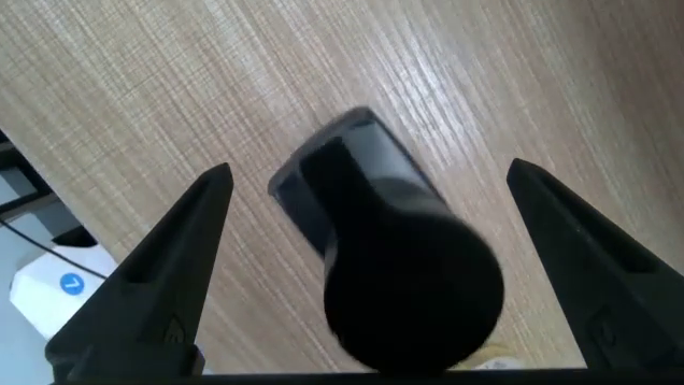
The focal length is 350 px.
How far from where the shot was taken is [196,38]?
175 millimetres

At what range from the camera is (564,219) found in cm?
9.1

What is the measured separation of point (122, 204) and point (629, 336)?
0.217m

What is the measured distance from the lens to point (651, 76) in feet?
0.613

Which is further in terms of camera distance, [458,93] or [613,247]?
[458,93]

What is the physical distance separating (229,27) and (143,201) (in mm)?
104

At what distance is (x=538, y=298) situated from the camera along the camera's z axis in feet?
0.685

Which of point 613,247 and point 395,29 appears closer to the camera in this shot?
point 613,247

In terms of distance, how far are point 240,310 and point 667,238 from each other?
10.04 inches

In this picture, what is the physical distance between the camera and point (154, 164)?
0.187 metres

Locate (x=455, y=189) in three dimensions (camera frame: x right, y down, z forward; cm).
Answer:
(6.3, -0.2, 19.4)

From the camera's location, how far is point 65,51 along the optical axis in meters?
0.174

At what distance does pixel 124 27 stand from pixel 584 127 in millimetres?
247

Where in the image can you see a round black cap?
[396, 257]

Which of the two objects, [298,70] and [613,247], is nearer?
[613,247]

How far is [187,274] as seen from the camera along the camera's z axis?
0.284 ft

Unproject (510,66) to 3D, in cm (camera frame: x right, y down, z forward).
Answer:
(8.9, -6.7, 18.3)

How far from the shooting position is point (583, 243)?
0.083 meters
